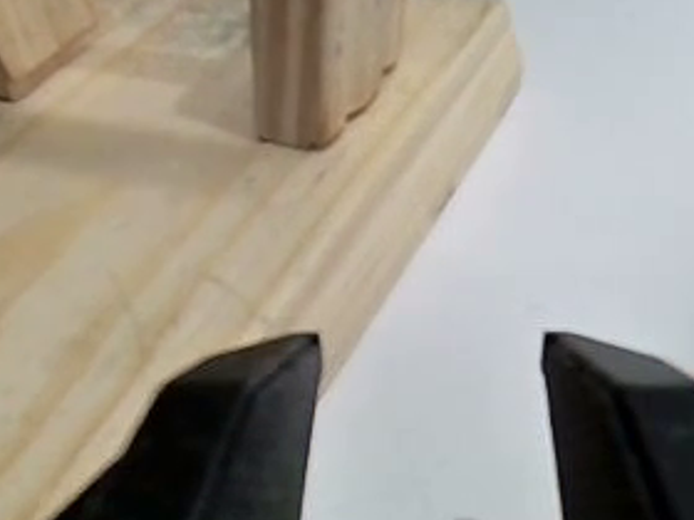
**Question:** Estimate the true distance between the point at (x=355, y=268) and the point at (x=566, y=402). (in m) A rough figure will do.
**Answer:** Roughly 0.06 meters.

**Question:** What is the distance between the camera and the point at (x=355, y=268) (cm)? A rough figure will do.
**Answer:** Roughly 14 centimeters.

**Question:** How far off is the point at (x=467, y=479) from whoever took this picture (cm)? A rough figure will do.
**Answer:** Roughly 12 centimeters.

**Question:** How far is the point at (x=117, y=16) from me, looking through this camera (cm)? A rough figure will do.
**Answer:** Roughly 23 centimeters.

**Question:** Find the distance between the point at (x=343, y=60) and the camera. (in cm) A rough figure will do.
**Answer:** Roughly 15 centimeters.

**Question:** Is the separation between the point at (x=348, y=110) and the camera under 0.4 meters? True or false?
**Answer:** True.

